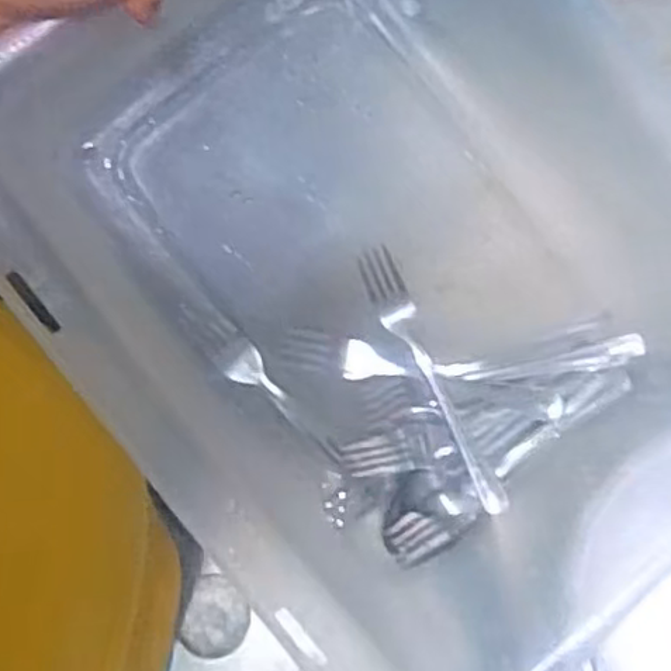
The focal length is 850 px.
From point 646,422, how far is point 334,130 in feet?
0.856

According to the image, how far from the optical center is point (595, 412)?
55.6 cm

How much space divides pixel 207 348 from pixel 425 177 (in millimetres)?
175

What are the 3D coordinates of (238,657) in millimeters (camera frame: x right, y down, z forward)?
(-104, 324, 938)

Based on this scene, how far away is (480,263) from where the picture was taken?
0.551 meters

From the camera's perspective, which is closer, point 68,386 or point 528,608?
point 68,386

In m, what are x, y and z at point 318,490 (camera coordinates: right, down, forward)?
(-0.012, 0.092, 0.548)

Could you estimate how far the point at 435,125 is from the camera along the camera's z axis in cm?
53.4

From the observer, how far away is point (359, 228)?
53.8 centimetres

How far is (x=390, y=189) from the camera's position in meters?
0.537

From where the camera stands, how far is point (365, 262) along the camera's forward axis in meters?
0.540

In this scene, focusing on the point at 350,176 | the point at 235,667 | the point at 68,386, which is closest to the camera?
the point at 68,386

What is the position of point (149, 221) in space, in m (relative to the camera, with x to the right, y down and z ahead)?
(-0.117, -0.073, 0.517)

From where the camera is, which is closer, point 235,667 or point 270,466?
point 270,466

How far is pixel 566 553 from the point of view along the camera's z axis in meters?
0.505

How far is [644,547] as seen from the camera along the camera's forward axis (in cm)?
47.9

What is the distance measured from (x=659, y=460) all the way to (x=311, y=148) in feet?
0.903

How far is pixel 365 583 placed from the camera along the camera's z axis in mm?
540

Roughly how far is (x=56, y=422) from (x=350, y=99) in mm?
282

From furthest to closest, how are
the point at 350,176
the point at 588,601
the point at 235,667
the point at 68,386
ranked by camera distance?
1. the point at 235,667
2. the point at 350,176
3. the point at 588,601
4. the point at 68,386

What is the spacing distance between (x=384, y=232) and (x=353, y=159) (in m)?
0.051

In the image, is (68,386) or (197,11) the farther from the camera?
(197,11)

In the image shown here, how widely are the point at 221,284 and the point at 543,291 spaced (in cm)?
21.0
